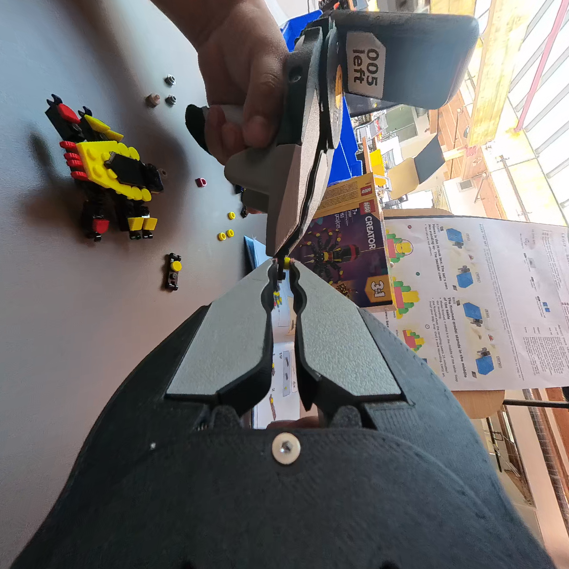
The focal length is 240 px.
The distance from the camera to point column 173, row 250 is 19.2 centimetres.
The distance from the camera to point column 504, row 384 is 35.0 centimetres.
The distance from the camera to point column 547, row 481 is 380.3 centimetres.
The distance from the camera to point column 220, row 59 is 17.9 centimetres.
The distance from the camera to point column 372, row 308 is 30.7 centimetres.
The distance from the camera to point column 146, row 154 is 18.5 centimetres.
